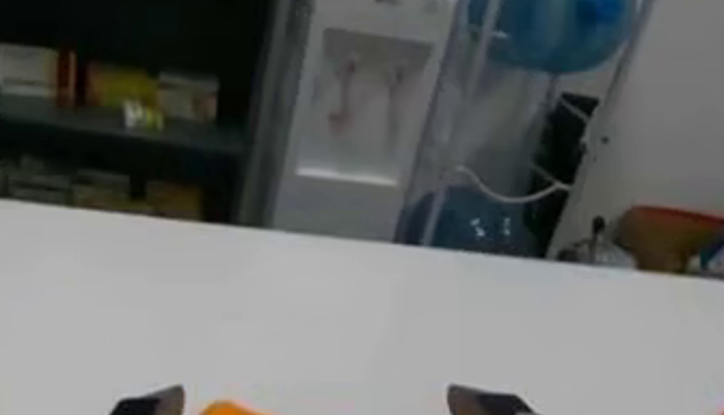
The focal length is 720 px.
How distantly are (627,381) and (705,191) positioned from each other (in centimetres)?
196.0

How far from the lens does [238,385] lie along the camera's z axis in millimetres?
379

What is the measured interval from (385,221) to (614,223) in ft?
2.926

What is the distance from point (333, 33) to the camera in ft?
4.732

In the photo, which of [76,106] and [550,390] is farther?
[76,106]

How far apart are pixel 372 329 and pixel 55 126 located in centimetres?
125.5

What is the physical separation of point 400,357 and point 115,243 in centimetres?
20.9

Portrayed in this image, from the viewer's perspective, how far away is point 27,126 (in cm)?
148.4

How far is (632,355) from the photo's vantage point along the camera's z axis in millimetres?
506

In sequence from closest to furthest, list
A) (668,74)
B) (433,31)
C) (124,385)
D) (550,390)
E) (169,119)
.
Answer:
(124,385), (550,390), (433,31), (169,119), (668,74)

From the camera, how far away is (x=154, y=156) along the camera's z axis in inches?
72.26

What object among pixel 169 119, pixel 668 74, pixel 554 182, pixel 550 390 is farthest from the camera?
pixel 668 74

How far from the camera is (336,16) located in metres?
1.421

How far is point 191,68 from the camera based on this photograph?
5.787 ft

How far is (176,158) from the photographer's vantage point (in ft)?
6.059

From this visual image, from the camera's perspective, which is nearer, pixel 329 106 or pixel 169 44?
pixel 329 106

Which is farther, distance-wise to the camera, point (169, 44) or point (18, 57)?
point (169, 44)

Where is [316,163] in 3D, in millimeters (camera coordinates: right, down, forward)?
(-104, -96, 1570)

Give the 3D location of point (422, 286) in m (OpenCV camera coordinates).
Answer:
(0.042, 0.058, 0.524)

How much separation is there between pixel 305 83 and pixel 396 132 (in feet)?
0.785

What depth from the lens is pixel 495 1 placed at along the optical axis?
1548mm

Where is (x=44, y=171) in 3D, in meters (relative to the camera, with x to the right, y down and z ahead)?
(-0.789, -0.089, 1.701)

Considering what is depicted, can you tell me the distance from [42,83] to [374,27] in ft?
2.571
